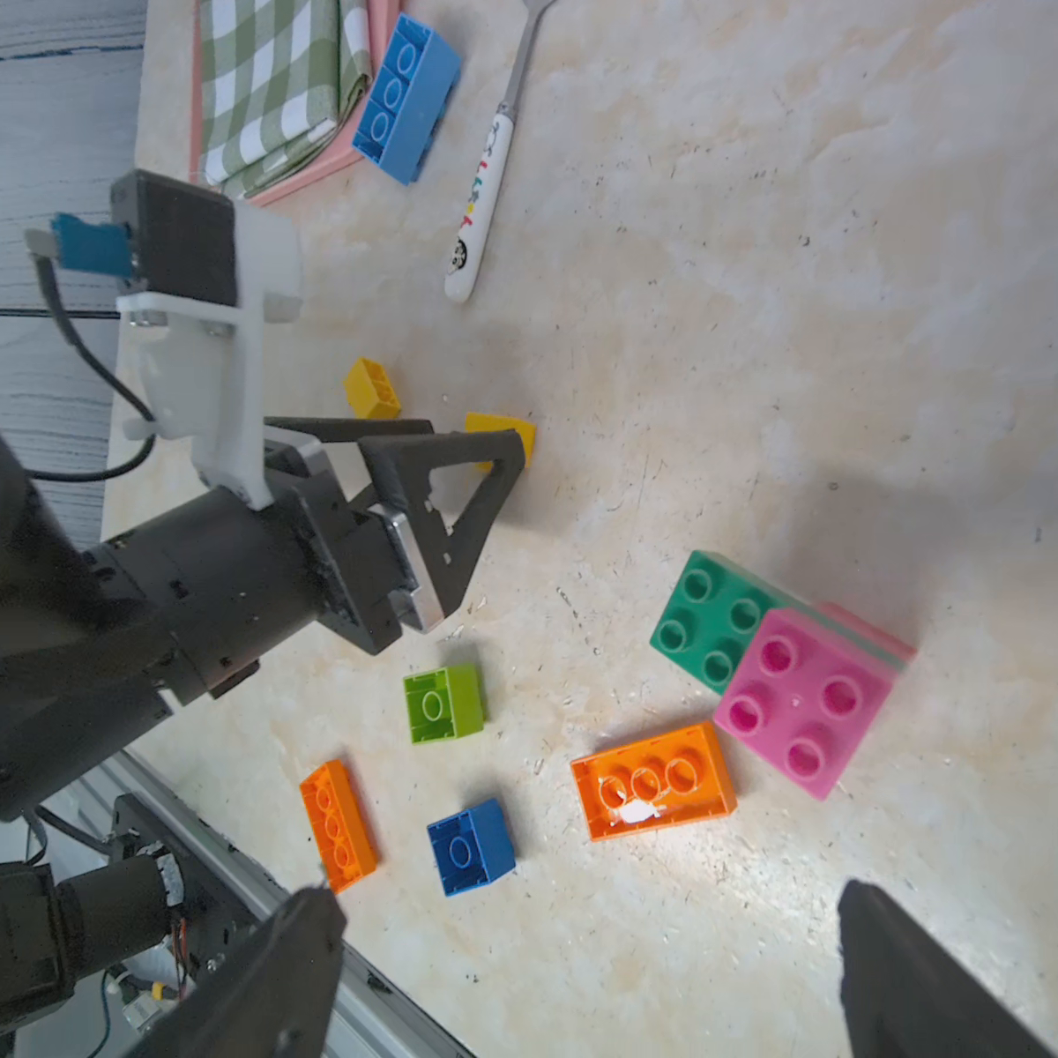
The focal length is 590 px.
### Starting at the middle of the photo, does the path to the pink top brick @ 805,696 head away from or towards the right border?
Towards

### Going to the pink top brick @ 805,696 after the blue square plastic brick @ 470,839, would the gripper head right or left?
Right

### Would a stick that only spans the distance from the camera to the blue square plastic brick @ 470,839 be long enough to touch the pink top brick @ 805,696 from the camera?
Yes

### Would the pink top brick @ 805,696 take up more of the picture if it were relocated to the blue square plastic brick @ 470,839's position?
No

